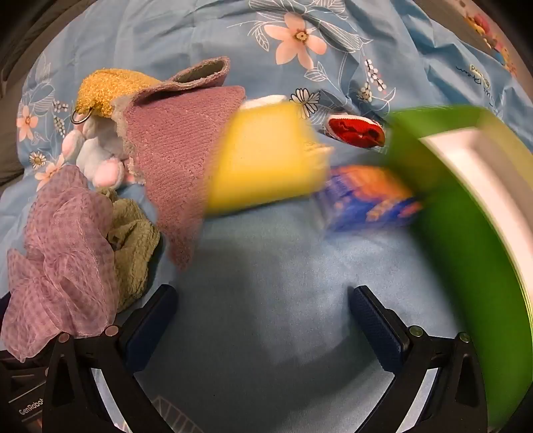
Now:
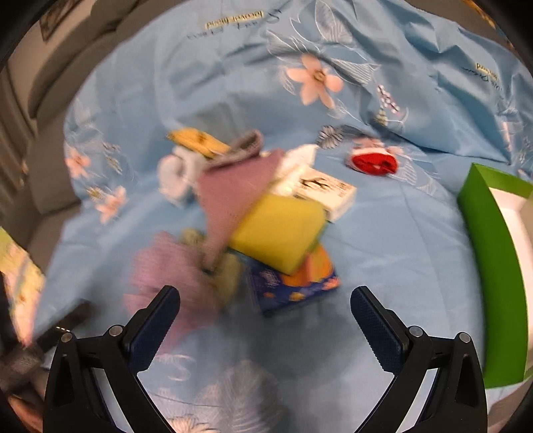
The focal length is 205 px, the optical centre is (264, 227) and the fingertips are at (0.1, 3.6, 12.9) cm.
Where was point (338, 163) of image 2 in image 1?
[312, 129]
